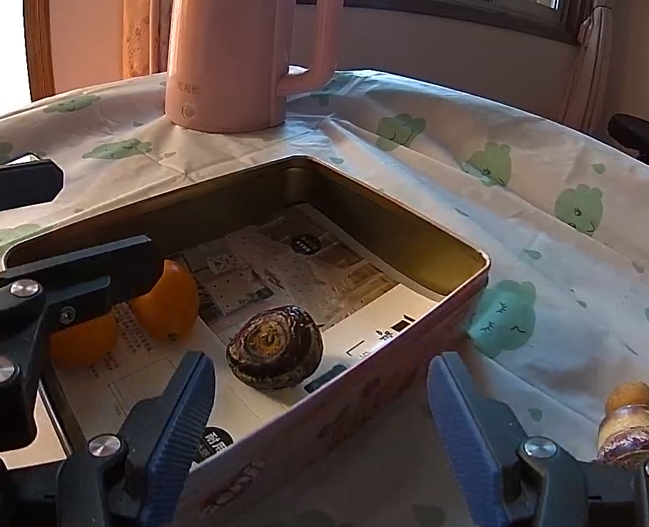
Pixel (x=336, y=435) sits 16 centimeters from the camera.
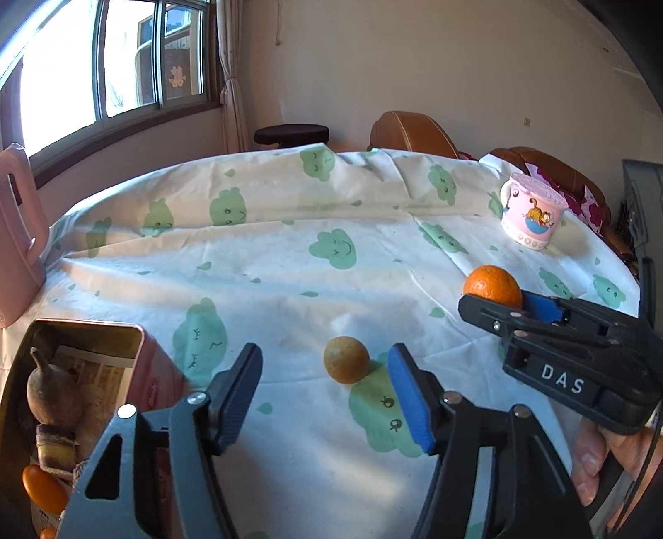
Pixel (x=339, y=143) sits 210 centimeters from the camera.
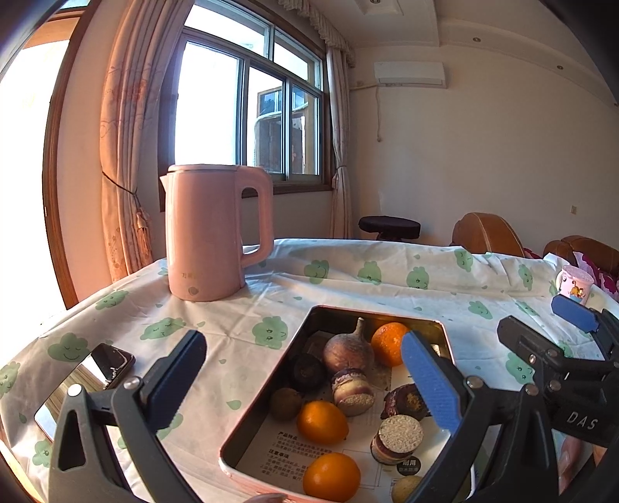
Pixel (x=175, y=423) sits 14 centimeters from the camera.
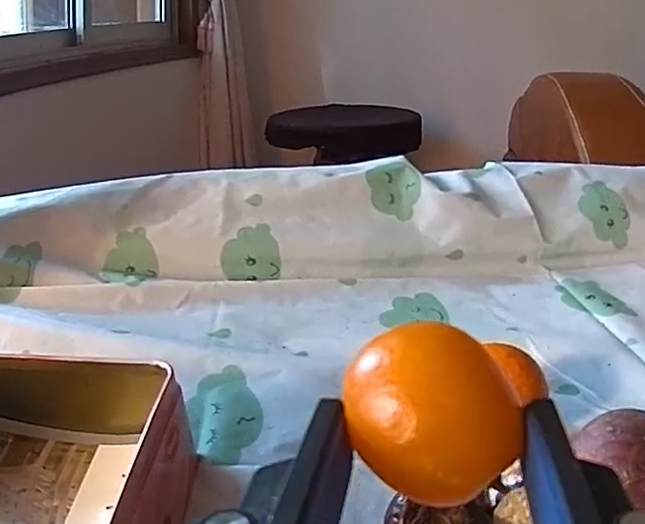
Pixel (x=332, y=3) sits 239 centimeters from the camera.
